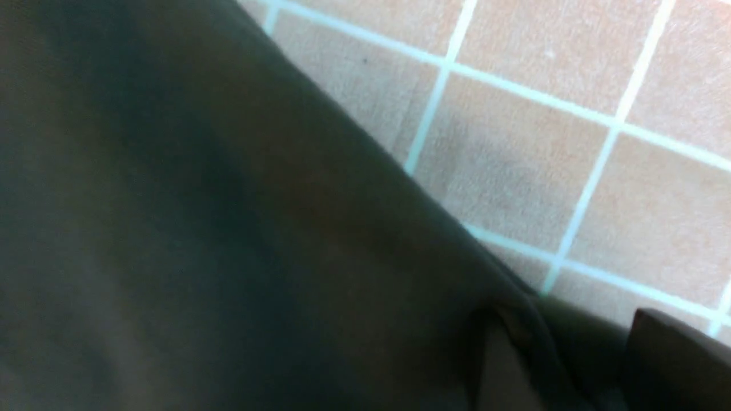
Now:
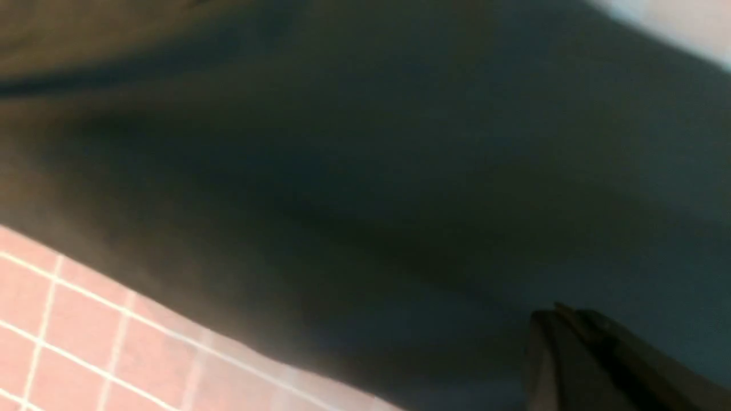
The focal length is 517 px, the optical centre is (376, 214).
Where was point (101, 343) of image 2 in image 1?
out of view
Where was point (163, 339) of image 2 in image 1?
out of view
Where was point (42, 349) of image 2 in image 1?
out of view
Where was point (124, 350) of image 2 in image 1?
out of view
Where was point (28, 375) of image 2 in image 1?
out of view
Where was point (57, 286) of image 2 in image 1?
out of view
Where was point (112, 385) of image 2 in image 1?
out of view
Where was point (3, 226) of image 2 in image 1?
out of view
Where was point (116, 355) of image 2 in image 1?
out of view
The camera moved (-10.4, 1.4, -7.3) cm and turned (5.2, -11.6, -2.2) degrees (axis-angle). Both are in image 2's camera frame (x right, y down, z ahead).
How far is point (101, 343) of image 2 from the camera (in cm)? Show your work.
Match in image 1: out of view, so can't triangulate
Depth: about 27.3 cm
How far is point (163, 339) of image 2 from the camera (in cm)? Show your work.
Match in image 1: out of view, so can't triangulate
Depth: about 26.5 cm
